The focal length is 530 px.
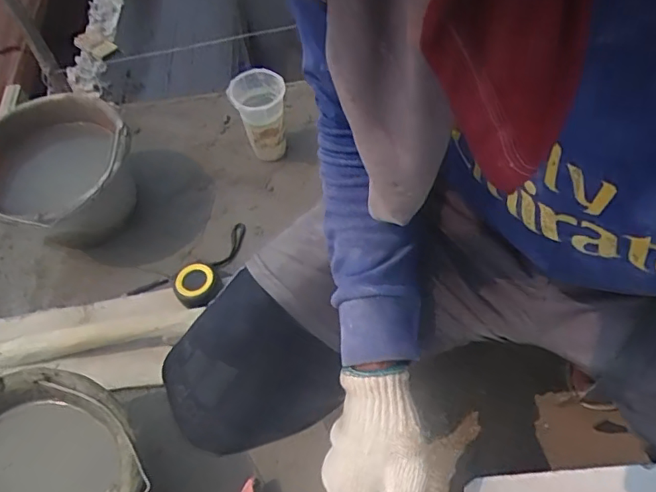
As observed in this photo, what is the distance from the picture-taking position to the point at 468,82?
19.0 centimetres

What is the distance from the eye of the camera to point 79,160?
3.123 ft

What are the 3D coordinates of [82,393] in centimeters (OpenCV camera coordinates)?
(-28.1, 16.9, 62.3)

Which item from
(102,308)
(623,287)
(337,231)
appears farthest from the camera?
(102,308)

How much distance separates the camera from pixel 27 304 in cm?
83.9

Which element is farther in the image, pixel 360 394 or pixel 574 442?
pixel 574 442

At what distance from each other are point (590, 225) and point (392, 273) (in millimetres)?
181

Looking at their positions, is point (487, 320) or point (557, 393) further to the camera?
point (557, 393)

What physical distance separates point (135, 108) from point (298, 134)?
13.00 inches

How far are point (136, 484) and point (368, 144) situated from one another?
1.493ft

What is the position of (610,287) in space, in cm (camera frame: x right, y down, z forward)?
(23.0, 3.3, 42.1)

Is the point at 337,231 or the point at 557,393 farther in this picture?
the point at 557,393

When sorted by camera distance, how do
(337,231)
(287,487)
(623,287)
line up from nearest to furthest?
(623,287) < (337,231) < (287,487)

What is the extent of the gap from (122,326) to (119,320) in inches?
0.54

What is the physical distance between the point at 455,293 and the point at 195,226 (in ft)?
1.766

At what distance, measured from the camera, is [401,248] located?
0.468 meters

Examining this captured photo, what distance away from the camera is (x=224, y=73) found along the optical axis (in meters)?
2.750

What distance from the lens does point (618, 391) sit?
1.575 ft

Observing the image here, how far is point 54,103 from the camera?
0.904m

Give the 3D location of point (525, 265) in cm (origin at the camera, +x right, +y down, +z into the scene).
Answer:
(18.9, 1.9, 49.9)

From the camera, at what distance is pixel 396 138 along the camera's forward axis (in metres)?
0.319

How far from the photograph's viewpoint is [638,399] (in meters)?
0.474

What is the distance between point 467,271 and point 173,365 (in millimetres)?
292
